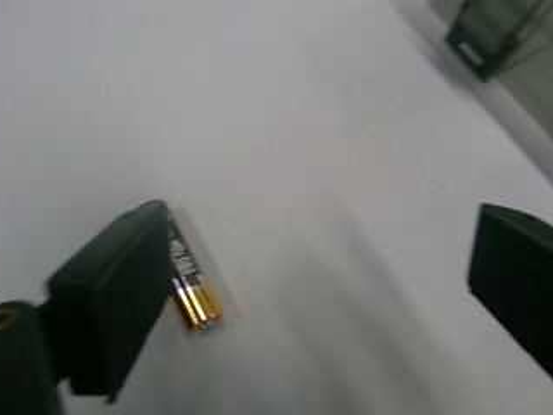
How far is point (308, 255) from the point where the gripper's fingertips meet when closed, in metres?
0.03

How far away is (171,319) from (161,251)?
0.06 m

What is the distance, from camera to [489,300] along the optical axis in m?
0.09

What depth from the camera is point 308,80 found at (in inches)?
6.57

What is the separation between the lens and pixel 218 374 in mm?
132

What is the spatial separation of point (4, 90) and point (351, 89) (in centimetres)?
15.7

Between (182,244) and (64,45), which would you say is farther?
(64,45)

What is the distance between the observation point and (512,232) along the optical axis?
0.08 m

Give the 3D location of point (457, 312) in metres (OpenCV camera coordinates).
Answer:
(0.066, 0.038, 0.135)

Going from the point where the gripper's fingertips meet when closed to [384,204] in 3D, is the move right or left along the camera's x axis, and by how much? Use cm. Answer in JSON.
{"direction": "right", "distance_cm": 3.2}

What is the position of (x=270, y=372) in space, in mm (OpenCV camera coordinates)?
(-2, 58, 132)

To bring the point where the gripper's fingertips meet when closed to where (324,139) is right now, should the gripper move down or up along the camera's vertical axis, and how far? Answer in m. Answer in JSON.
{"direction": "up", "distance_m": 0.035}

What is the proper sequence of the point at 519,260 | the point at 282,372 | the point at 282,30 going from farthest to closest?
1. the point at 282,30
2. the point at 282,372
3. the point at 519,260

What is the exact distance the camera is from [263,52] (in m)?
0.17

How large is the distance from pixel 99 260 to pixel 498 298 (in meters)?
0.09

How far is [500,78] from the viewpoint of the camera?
15.9 centimetres

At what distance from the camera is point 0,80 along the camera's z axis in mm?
173

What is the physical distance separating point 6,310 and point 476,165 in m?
0.16

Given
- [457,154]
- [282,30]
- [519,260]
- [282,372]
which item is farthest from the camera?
[282,30]

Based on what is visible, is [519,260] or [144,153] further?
[144,153]

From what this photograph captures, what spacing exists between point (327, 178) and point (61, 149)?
0.372 feet

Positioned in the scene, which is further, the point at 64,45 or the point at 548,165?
the point at 64,45

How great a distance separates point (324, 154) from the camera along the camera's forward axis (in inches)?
6.14

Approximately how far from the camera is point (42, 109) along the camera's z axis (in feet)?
0.55

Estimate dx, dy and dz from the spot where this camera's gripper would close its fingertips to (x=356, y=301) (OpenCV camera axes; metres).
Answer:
(0.018, 0.028, 0.025)

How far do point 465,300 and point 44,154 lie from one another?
17.9 cm

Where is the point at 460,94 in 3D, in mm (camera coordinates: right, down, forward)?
(81, -50, 162)
